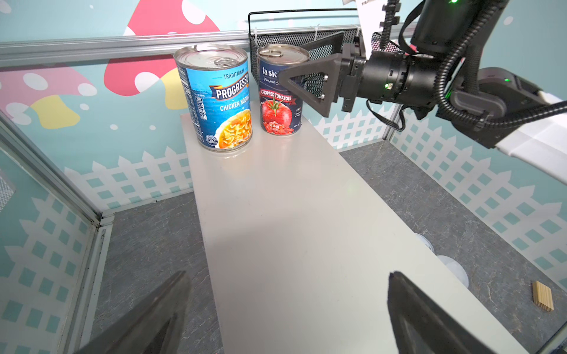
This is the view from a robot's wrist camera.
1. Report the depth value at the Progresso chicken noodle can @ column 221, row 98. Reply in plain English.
From the lens, the Progresso chicken noodle can @ column 221, row 98 is about 23.6 cm away.
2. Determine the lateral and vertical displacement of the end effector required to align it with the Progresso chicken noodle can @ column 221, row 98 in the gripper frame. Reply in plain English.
To line the gripper up with the Progresso chicken noodle can @ column 221, row 98 in its own frame, it should move 7.6 cm to the left and 5.4 cm up.
